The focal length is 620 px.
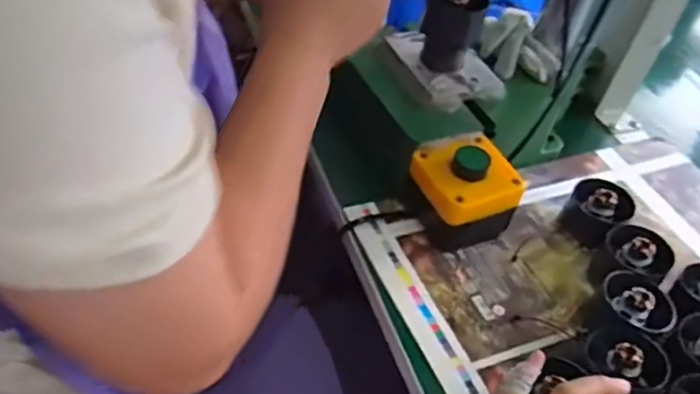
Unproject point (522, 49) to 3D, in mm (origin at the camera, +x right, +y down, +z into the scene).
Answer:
(155, -130, 579)

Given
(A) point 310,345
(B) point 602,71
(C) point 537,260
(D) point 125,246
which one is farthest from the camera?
(B) point 602,71

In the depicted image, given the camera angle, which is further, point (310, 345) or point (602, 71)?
point (602, 71)

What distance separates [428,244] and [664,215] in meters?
0.224

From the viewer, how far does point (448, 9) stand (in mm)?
528

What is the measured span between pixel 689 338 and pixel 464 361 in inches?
6.05

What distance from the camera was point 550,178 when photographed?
573mm

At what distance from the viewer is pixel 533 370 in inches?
14.38

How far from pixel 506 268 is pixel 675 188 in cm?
20.8

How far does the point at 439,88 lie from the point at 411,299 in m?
0.182

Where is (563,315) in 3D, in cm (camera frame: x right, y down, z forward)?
(15.9, 8.9, 46.3)

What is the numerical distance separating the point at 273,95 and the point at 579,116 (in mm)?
372

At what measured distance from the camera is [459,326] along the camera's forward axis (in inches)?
17.54

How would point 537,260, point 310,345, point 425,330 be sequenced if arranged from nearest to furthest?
point 425,330
point 537,260
point 310,345

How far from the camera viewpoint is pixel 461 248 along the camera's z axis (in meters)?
0.495

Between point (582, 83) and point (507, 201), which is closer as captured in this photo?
point (507, 201)

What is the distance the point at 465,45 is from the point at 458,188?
13.2 centimetres

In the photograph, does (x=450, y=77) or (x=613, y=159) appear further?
(x=613, y=159)

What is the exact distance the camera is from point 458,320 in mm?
449

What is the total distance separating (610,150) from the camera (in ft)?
1.997

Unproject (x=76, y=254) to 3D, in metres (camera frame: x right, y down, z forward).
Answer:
(-0.116, 0.025, 0.260)

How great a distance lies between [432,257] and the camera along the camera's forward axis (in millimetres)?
489

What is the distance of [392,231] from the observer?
503mm
